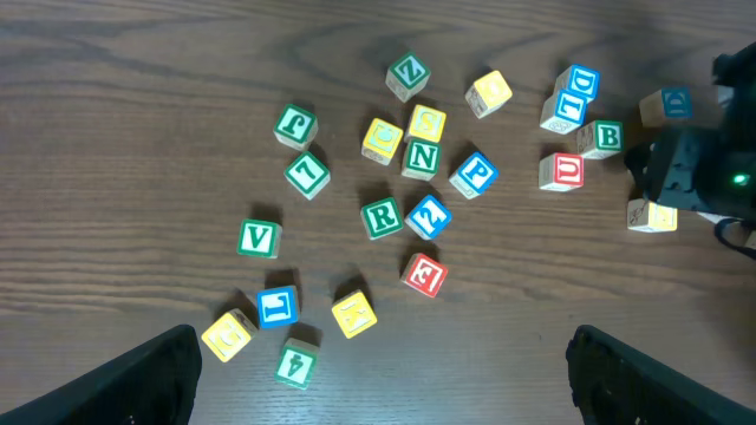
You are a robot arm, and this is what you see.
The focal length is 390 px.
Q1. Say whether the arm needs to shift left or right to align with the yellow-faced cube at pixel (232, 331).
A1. left

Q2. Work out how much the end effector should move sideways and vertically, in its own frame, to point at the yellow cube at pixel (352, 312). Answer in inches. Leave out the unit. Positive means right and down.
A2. -0.9, 5.9

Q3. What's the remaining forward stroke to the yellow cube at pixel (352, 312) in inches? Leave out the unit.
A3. 7.4

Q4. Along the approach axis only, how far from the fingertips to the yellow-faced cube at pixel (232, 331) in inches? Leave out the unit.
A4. 6.7

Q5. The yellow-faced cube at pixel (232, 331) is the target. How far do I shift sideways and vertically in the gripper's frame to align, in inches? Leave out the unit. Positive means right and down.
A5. -4.9, 6.2

